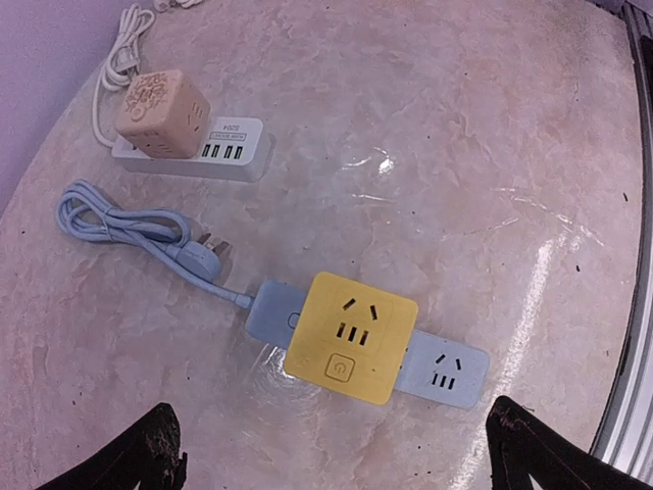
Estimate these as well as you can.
[request] Considering only width, is the plug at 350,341 too wide to pass between fingers opened to 9 cm? (yes/no)
[reply] no
[request] State whether the beige cube at 161,117 lies to the right or left of the plug as seen in the image.
[reply] left
[request] hey, quick one: which side does the pale blue power strip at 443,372 need to scoot toward to be centred horizontally in the picture?
[reply] left
[request] For the beige cube at 161,117 to reach the plug, which vertical direction in the image does it need to move?
[reply] down
[request] To reach the pale blue power strip, which vertical direction in the picture must the beige cube at 161,117 travel?
[reply] down
